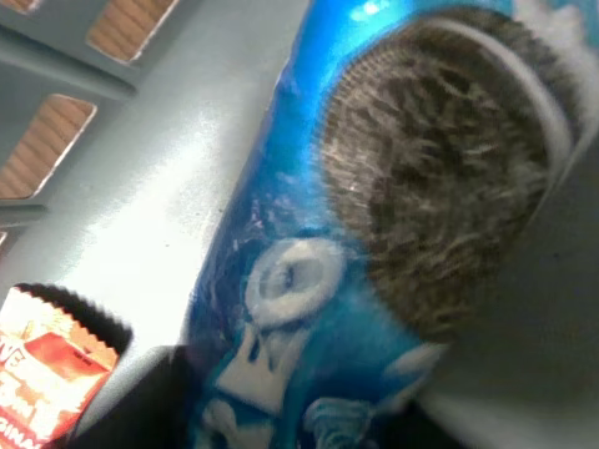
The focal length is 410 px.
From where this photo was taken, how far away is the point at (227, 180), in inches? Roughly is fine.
approx. 4 in
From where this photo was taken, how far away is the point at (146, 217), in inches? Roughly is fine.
approx. 4 in
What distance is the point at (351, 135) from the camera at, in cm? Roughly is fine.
approx. 6 cm
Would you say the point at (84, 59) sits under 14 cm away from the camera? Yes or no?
yes
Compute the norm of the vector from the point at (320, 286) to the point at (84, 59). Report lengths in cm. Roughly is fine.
approx. 5 cm
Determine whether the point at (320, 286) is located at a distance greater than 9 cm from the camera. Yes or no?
no
